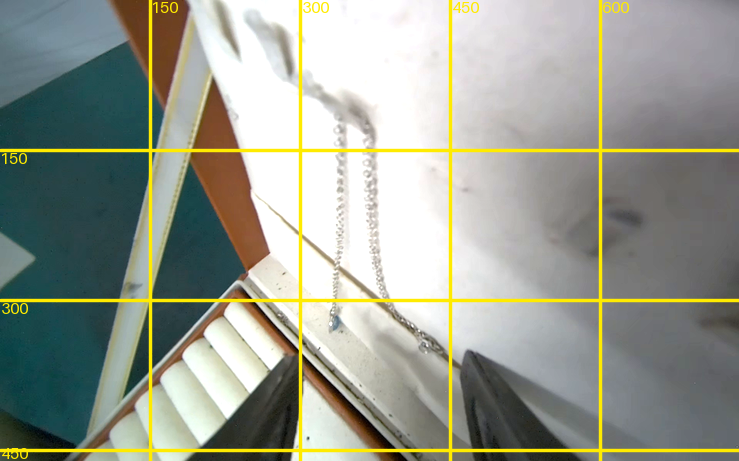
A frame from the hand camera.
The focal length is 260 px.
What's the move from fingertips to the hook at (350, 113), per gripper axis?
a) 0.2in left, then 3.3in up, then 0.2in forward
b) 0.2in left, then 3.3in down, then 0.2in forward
a) 0.2in left, then 3.3in up, then 0.2in forward

